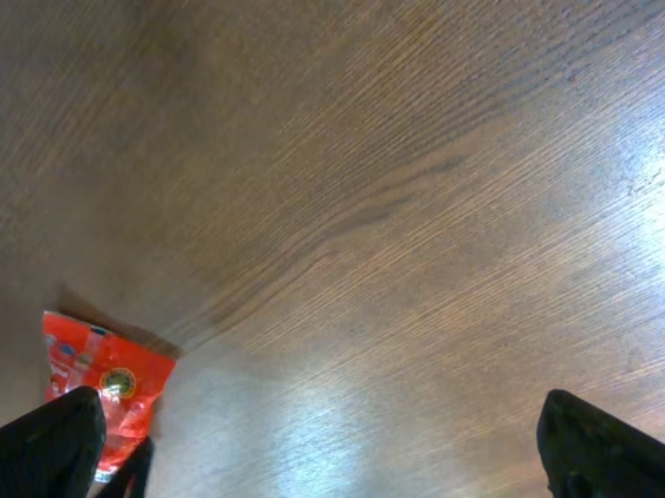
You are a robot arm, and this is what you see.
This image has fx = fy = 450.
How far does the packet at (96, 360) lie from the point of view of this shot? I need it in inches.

15.1

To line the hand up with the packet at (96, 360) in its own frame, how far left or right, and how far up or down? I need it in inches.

left by 7.6, then down by 6.9

